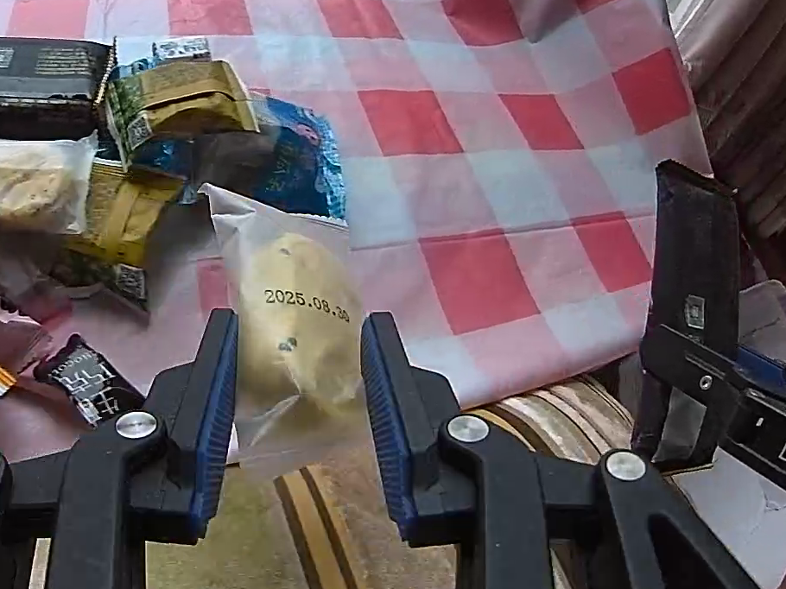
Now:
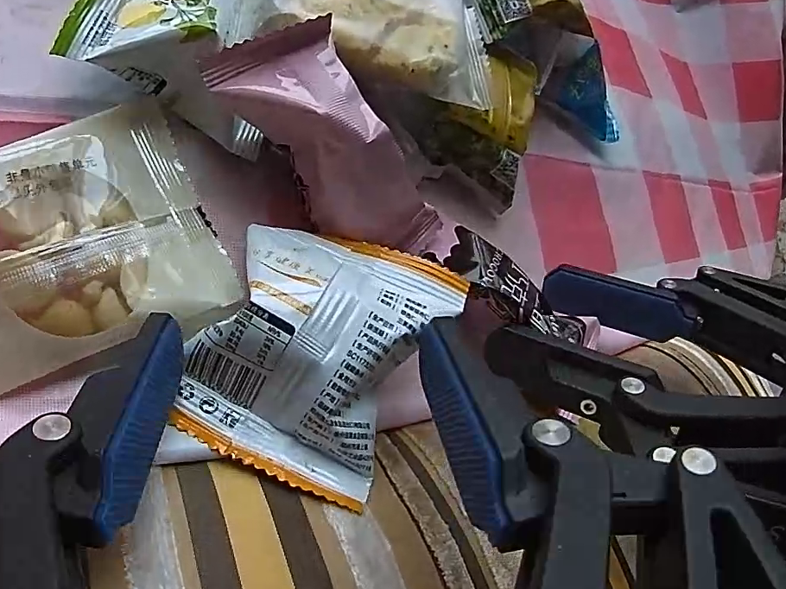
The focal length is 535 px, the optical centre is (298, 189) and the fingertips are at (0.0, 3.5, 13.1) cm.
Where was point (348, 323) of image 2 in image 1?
out of view
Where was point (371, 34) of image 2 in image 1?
out of view
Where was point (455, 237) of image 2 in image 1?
[65, 344]
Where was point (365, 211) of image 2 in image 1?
out of view
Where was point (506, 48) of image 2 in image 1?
[151, 171]
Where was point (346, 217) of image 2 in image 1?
out of view
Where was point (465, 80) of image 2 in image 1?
[62, 214]
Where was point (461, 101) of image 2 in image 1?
[65, 232]
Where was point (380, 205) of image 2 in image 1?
out of view
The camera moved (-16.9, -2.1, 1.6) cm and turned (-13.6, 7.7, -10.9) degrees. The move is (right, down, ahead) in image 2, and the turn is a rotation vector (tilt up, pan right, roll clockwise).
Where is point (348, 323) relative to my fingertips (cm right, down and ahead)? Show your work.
In image 1: out of view, so can't triangulate
Estimated depth ≈ 11.8 cm
Right of the camera = (x - centre x) * depth / focal length = (348 - 298) * 11.8 / 535 = 1.1 cm
Down from the camera = (y - centre y) * depth / focal length = (323 - 189) * 11.8 / 535 = 3.0 cm
Offset = (right, down, depth) - fingertips = (1.1, 3.0, 11.8) - (0.0, 3.5, 13.1) = (1.1, -0.5, -1.3) cm
Would the fingertips close on that exact spot? yes
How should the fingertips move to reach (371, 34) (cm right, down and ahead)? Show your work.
In image 1: out of view, so can't triangulate
Estimated depth ≈ 15.5 cm
Right of the camera ≈ 2.2 cm
Down from the camera ≈ -4.7 cm
Offset = (right, down, depth) - fingertips = (2.2, -4.7, 15.5) - (0.0, 3.5, 13.1) = (2.2, -8.2, 2.4) cm
Would the fingertips close on that exact spot? no
